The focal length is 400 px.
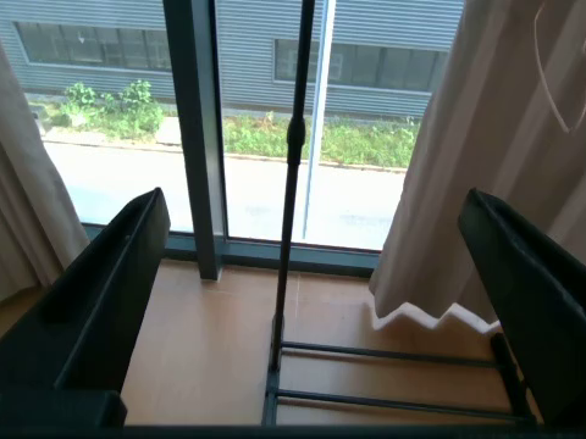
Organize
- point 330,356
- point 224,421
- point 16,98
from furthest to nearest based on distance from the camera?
point 330,356 → point 224,421 → point 16,98

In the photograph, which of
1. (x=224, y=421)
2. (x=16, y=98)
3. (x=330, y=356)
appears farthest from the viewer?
(x=330, y=356)

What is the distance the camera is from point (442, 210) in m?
1.104

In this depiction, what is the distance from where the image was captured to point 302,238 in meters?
1.516

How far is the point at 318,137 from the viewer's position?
1.209 m

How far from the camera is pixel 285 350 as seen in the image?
1.278 m

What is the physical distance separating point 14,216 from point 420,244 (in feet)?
3.815

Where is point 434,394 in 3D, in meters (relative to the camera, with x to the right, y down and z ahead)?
(0.430, 0.534, 1.215)

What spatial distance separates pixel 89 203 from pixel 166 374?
0.685m

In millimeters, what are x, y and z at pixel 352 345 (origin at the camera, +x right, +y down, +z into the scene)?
(193, 413, 1307)

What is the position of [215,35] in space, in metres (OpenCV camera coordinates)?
(-0.197, -0.469, 1.010)

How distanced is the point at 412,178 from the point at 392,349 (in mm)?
600

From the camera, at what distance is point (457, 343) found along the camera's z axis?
1.348 metres

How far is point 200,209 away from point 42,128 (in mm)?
562

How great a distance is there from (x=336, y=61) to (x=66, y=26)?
0.698m

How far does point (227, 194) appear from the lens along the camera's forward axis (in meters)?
1.399

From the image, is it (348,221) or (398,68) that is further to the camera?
(348,221)

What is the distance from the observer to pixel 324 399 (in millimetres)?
1169

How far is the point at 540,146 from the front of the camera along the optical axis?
96.3 centimetres

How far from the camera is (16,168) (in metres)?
0.993

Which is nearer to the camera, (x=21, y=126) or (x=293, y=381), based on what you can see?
(x=21, y=126)

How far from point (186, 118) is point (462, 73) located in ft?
2.135

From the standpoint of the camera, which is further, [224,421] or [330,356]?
[330,356]
